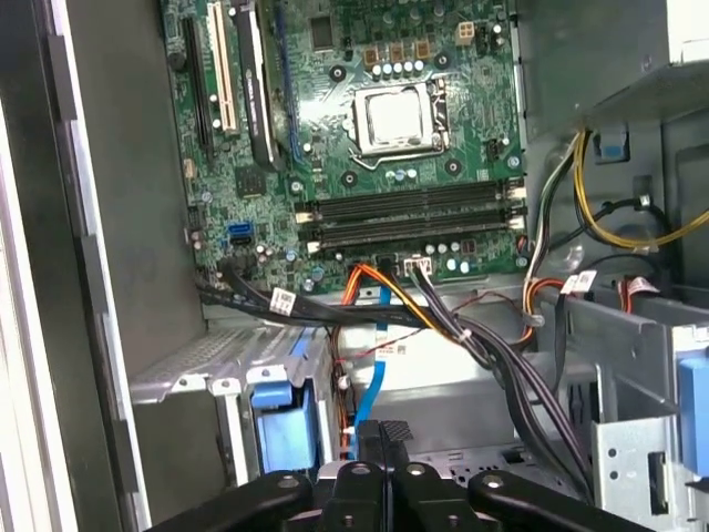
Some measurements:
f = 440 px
[request] What distance is the motherboard located at 377,123 from the camera at? Reply in plain English.
[reply] Around 31.0 cm.
[request] What distance is pixel 478,92 from the camera at? Reply in plain English.
[reply] I'd estimate 31.2 cm.
[request] In this picture, how far from the camera is pixel 487,132? Reply in plain English.
[reply] It's roughly 31.5 cm from the lens.
[request] Is the distance from the camera to pixel 284,131 greater than the distance to pixel 411,403? (yes/no)
[reply] no
[request] distance pixel 411,403 and the motherboard located at 377,123
Reply in plain English.
[reply] It comes to 21.6 cm.
[request] From the camera, how far is pixel 537,430? Reply in plain English.
[reply] Roughly 22.8 cm.
[request] camera to pixel 464,57 distance pls
Reply in plain English.
[reply] Depth: 30.9 cm.
